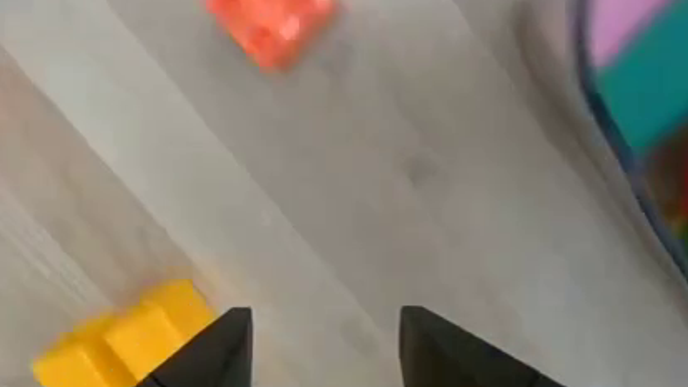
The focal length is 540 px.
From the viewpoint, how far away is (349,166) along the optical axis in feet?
0.670

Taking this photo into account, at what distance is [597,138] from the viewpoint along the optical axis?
0.628ft

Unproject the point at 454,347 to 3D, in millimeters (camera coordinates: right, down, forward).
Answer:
(17, 24, 86)

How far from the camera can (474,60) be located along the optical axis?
19.0cm

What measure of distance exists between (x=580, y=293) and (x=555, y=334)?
0.063 ft

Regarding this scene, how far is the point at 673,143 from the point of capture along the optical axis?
186mm

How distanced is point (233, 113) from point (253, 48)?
34 millimetres

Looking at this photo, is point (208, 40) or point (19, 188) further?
point (19, 188)

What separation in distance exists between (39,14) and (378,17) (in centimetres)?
13.0

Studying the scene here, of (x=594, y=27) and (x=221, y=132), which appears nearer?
(x=594, y=27)

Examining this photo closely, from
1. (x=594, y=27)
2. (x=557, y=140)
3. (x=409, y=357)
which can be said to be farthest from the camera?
(x=557, y=140)

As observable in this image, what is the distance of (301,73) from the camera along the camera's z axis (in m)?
0.196

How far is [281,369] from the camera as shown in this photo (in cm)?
23.3

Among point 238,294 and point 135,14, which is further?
point 238,294

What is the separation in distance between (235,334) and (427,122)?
129 mm

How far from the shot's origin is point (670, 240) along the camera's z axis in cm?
19.4

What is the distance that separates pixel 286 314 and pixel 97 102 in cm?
11.7

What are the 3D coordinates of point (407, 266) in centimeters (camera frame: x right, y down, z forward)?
(2.4, 2.9, 21.3)

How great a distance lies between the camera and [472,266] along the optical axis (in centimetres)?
21.0

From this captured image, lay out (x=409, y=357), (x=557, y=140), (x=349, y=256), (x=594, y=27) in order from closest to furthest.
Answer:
(x=409, y=357) → (x=594, y=27) → (x=557, y=140) → (x=349, y=256)

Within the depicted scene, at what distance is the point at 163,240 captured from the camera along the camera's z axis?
0.221 meters

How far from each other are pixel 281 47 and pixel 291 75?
23 mm

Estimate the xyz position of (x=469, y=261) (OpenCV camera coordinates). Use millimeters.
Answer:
(46, 26, 209)
